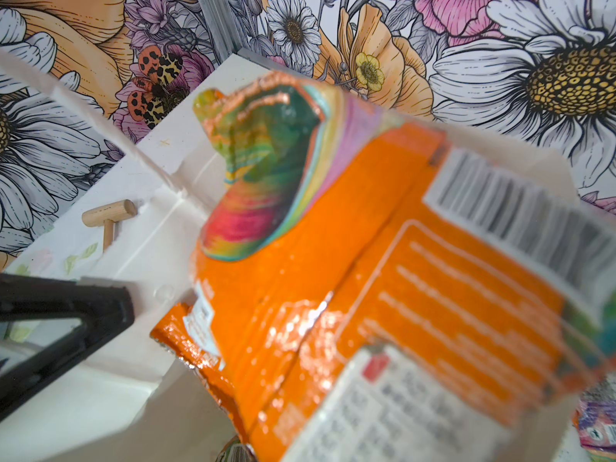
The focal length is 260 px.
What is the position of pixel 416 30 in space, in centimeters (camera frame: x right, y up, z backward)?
(15.2, 26.0, -36.9)

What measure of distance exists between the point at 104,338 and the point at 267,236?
8.7cm

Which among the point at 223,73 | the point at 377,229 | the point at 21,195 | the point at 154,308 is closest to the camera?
the point at 377,229

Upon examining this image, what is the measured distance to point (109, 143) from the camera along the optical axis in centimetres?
54.1

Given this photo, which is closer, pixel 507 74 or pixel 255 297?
pixel 255 297

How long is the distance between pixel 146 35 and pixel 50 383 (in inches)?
23.94

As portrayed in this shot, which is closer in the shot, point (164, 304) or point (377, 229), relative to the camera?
point (377, 229)

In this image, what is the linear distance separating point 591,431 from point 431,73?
447 mm

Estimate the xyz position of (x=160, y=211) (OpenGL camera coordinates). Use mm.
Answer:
(-59, 7, -108)

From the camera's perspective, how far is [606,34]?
0.847ft

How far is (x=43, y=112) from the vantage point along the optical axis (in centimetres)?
44.7

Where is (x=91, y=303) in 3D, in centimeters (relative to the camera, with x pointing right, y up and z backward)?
(-7.9, -2.5, -9.7)

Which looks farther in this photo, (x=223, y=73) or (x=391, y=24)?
(x=223, y=73)

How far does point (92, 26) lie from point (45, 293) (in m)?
0.546

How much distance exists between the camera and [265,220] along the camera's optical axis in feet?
0.206

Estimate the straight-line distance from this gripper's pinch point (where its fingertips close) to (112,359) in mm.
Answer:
91

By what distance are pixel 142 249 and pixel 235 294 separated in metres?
0.067

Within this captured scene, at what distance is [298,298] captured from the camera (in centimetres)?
5.7

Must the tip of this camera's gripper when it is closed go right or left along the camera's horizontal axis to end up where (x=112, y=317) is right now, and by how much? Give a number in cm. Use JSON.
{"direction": "left", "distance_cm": 7.9}

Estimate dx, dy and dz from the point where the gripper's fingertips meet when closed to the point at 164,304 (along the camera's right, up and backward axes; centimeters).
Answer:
(-6.8, 2.4, -2.8)

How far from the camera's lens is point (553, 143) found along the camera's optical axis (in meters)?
0.354

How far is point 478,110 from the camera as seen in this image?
15.31 inches

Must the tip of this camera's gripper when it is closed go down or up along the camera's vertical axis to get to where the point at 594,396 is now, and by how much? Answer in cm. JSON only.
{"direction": "down", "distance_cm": 9.4}

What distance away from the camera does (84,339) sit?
97 millimetres

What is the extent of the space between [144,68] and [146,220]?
22.57 inches

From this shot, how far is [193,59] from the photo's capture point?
0.600 m

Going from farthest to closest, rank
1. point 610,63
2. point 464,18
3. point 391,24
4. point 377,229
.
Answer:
point 391,24 > point 464,18 > point 610,63 > point 377,229
